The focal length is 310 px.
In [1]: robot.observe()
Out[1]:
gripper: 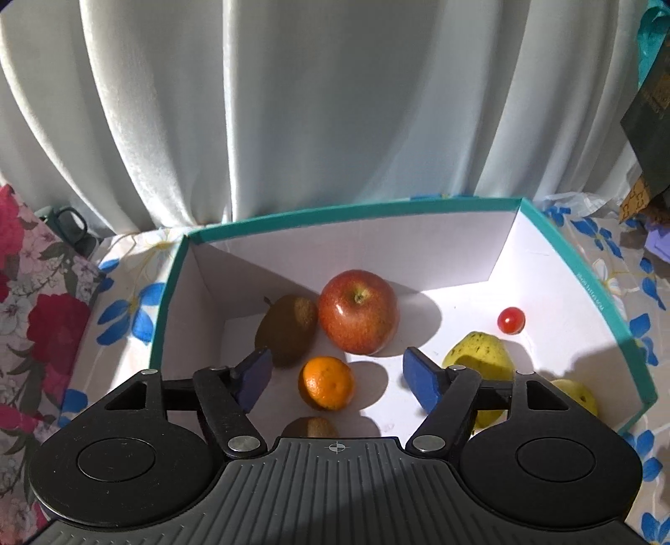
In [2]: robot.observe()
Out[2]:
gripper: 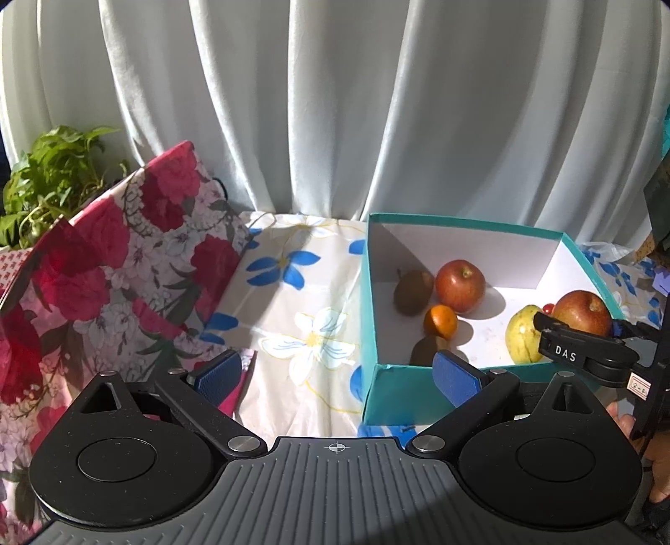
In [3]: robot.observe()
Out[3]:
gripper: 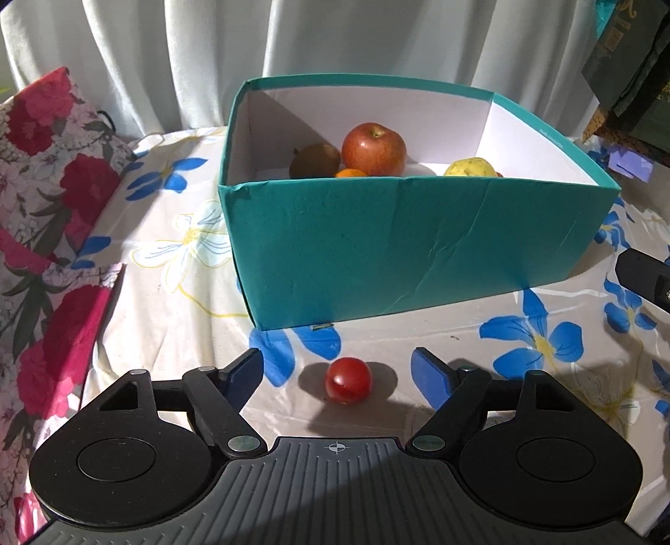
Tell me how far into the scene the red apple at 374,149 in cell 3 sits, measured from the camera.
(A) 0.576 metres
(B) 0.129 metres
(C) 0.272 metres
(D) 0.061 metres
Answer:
C
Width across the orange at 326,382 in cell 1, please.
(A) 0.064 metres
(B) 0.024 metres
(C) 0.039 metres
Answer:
C
